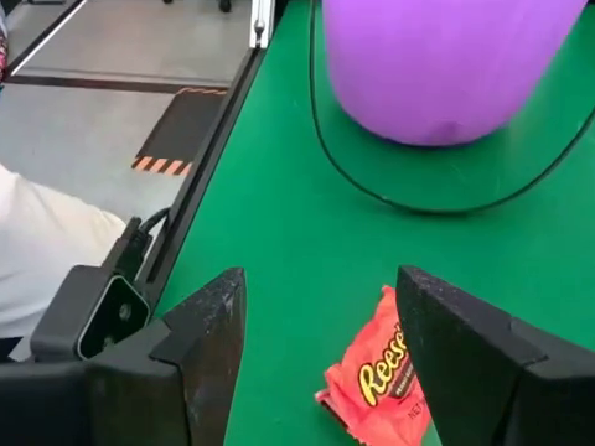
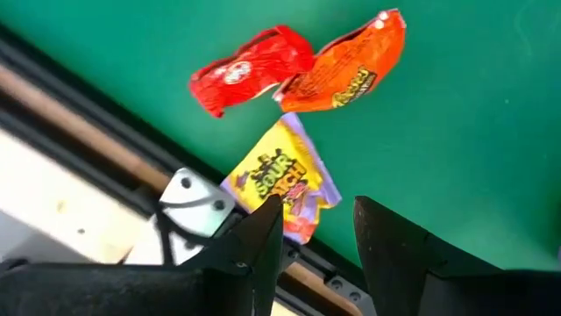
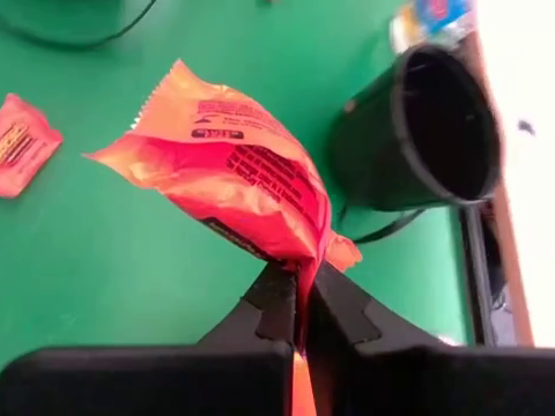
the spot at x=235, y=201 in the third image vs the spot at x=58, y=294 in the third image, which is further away the spot at x=58, y=294 in the third image
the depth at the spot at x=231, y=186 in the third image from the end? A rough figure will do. about 30cm
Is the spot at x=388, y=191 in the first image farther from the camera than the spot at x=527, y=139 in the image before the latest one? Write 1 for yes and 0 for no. 1
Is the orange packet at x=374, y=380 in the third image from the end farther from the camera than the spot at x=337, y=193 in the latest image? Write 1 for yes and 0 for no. 0
